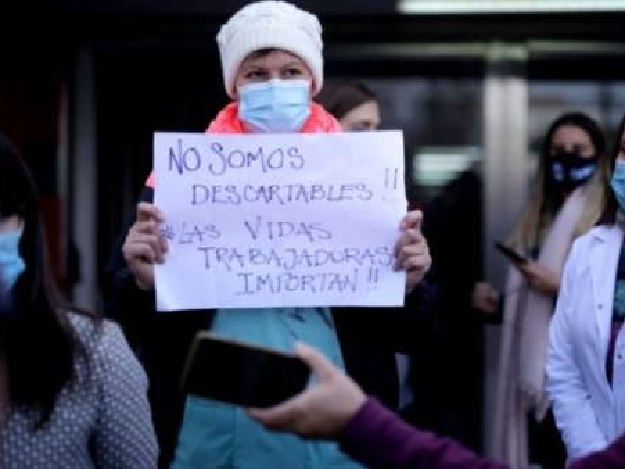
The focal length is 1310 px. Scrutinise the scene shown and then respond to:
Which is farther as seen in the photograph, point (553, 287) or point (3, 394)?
point (553, 287)

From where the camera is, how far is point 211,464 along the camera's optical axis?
292 centimetres

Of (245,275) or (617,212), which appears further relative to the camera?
(617,212)

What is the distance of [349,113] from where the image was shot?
475cm

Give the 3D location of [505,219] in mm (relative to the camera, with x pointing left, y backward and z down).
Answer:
(-1013, -6895, -76)

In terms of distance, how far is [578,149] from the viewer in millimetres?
5347

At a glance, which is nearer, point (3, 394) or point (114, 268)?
point (3, 394)

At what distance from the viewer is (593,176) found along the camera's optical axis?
5198 mm

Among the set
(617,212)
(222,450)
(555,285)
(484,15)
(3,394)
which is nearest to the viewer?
(3,394)

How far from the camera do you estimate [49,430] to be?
7.78 ft

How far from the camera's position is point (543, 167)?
5.49 m

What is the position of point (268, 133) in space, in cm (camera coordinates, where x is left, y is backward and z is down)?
(10, -307, -23)

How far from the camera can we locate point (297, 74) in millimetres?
3173

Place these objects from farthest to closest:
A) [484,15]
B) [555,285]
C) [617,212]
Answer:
[484,15], [555,285], [617,212]

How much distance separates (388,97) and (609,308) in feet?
13.0

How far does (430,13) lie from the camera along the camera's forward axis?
6.60 m

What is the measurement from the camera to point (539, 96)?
23.3 ft

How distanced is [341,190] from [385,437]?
3.07 feet

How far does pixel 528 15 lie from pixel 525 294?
1864mm

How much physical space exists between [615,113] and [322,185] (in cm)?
446

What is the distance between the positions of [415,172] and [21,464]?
4.85 meters

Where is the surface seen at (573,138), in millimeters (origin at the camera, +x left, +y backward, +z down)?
(-1066, -5363, -394)

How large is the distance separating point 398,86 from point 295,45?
4.03 m
